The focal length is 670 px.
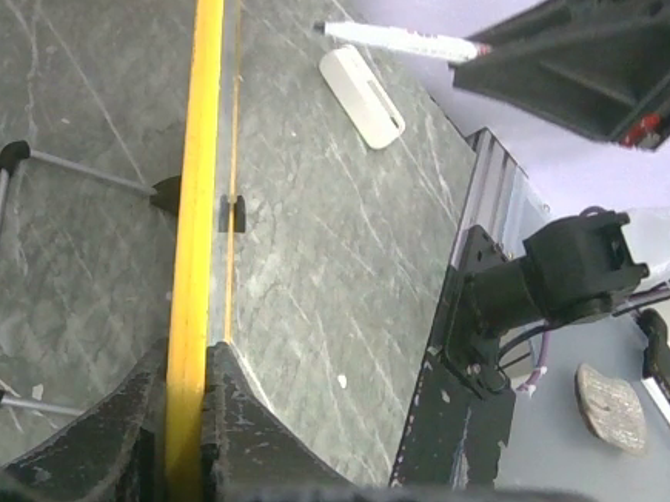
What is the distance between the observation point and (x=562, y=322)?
617 mm

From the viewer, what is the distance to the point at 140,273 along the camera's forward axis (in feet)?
1.324

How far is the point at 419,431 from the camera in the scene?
55.2cm

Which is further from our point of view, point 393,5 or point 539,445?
point 393,5

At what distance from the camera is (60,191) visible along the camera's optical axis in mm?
381

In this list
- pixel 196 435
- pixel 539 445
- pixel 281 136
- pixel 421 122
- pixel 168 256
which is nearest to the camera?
pixel 196 435

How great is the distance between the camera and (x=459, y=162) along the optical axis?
0.801 m

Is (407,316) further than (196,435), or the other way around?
(407,316)

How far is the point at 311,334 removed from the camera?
503 mm

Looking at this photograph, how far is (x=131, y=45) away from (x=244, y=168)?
0.124 metres

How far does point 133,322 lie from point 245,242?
125 millimetres

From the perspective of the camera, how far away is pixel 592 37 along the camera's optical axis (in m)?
0.307

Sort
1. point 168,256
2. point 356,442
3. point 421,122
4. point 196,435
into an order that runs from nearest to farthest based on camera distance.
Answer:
point 196,435, point 168,256, point 356,442, point 421,122

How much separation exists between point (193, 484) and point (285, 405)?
39.2 centimetres

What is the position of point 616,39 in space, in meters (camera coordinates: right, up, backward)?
(0.116, 0.089, -0.306)

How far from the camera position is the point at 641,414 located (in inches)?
35.00

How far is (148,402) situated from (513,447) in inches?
23.84

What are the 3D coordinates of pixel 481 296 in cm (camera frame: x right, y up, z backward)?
(13.5, -4.4, -66.2)

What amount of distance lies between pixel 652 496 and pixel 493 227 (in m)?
0.373

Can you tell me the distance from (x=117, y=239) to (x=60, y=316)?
2.67 inches

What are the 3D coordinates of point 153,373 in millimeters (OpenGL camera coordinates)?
(-33, -22, -117)

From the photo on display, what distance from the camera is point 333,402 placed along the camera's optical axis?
1.622 feet

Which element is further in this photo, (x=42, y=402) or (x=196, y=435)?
(x=42, y=402)
